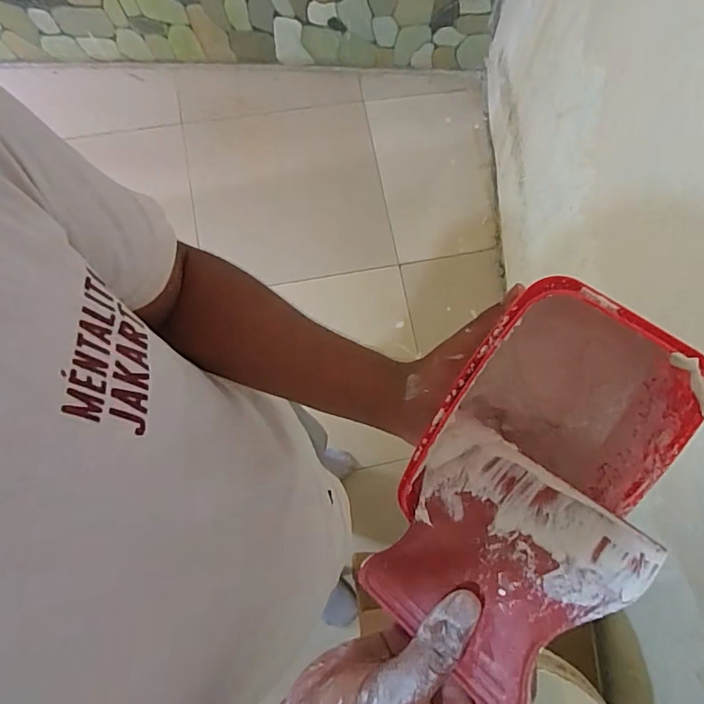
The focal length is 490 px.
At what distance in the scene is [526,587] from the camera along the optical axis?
0.738ft

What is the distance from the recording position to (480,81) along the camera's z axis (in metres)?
1.768

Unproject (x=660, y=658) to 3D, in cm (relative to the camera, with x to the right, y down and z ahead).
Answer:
(50.1, 49.5, 73.2)

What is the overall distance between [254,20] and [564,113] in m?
1.042

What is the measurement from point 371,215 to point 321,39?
590 millimetres

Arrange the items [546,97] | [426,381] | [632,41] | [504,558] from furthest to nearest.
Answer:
[546,97]
[632,41]
[426,381]
[504,558]

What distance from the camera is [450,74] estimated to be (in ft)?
5.762

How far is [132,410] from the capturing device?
0.790 ft

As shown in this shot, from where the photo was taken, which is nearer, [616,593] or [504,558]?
[616,593]

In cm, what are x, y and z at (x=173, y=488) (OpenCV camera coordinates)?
(-8.8, 6.9, 26.1)

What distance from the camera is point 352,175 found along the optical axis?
1.705 m

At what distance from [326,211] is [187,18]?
69.4 cm

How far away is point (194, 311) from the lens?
0.387m

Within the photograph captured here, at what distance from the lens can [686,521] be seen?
0.673 metres

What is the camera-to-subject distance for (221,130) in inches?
68.22

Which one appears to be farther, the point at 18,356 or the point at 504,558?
the point at 504,558

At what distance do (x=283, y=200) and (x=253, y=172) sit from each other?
0.460ft

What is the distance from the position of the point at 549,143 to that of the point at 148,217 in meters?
1.154

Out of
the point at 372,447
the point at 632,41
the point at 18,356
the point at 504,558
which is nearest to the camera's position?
the point at 18,356

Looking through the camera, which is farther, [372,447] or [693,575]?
[372,447]

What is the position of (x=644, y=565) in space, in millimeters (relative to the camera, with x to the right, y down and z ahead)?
(134, 97, 208)

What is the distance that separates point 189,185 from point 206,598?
1.605m

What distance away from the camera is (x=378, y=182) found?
1696 millimetres
